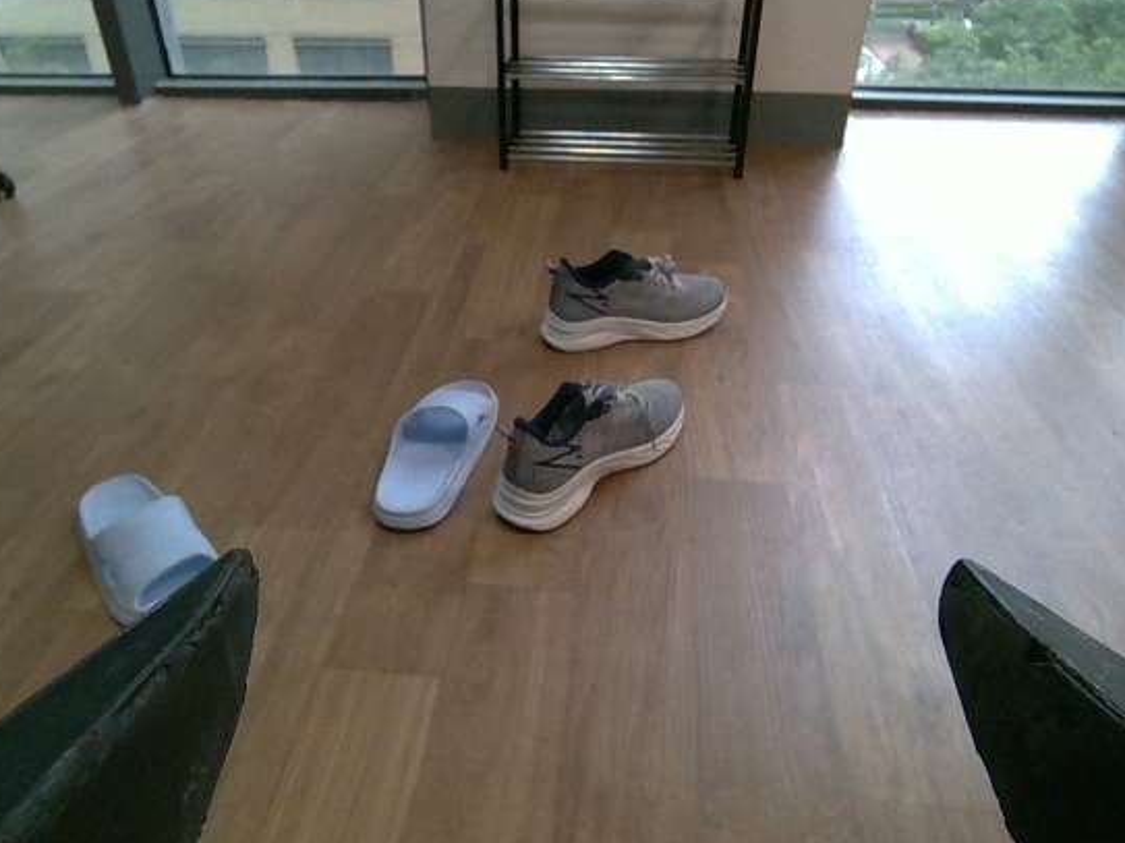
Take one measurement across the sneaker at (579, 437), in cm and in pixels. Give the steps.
True size ≈ 9.7 cm
Edge pixels: (553, 398), (604, 473)
Size in the image = √((604 − 553)² + (473 − 398)²) = 91 px
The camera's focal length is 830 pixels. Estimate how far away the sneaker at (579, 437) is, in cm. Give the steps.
Distance = focal length × true size / size in the image = 830 × 9.7 / 91 = 88.5 cm
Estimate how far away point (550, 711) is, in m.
0.667
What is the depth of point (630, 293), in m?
1.150
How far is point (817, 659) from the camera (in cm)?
70.3
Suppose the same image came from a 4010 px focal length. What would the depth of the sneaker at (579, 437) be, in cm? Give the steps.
Distance = focal length × true size / size in the image = 4010 × 9.7 / 91 = 427.4 cm
